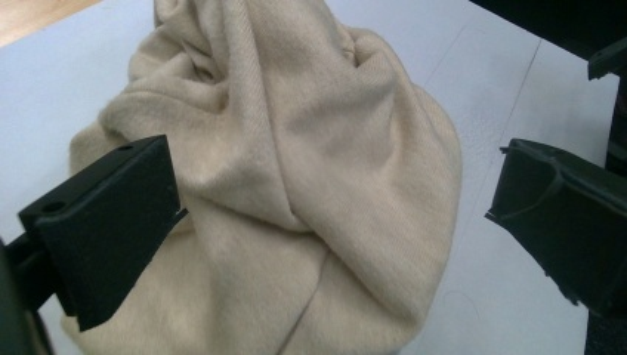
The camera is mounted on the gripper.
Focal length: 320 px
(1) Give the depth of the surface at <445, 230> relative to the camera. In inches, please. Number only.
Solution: 6.8
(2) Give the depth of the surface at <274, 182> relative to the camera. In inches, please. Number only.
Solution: 5.7
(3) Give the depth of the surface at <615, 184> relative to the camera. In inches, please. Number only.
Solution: 2.5
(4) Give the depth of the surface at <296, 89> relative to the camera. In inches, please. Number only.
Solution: 6.1
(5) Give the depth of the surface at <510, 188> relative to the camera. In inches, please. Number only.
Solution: 3.2
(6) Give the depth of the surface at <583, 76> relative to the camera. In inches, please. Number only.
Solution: 15.5
